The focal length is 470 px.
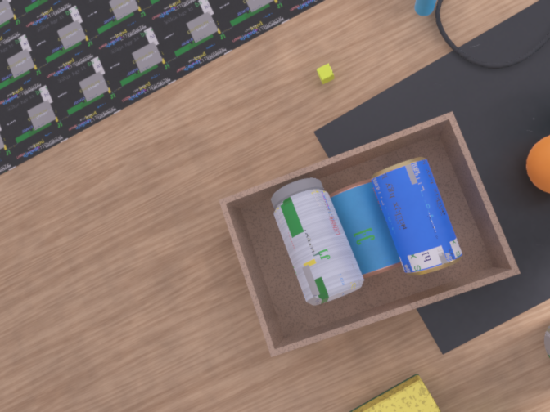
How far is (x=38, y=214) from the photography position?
2.345 feet

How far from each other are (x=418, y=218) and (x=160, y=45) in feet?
4.55

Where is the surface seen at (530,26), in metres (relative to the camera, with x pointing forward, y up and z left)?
(0.608, 0.238, -0.339)

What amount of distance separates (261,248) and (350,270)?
0.17m

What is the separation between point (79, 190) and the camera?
70.6cm

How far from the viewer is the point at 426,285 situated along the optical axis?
1.965 feet

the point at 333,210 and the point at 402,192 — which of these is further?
the point at 333,210

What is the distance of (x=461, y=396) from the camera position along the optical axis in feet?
1.92

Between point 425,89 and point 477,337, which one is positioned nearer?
point 477,337

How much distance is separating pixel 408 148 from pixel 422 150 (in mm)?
18

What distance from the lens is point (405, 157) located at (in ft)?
2.03

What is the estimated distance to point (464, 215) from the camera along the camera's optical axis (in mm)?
599

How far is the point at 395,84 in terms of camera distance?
634mm

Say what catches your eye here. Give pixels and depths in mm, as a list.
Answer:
- jar [316, 241]: 519 mm
- can [366, 228]: 547 mm
- cube [325, 73]: 637 mm

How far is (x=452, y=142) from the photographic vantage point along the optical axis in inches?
22.26

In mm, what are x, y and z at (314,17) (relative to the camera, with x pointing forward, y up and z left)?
(666, 269, -57)

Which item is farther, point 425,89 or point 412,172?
point 425,89

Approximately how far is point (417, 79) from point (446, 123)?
0.10m
